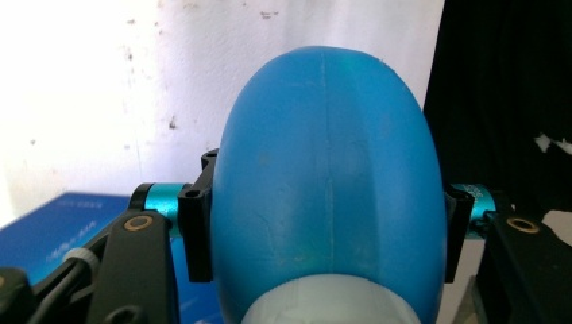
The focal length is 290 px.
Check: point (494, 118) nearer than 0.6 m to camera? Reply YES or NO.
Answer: YES
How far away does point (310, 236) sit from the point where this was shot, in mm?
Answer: Approximately 66 mm.
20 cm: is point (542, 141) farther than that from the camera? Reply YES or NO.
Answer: YES
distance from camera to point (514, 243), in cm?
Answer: Estimated at 6.7 cm.
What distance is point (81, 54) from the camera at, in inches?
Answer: Looks like 10.9 in.
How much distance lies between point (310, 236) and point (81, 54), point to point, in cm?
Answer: My estimate is 31.4 cm.
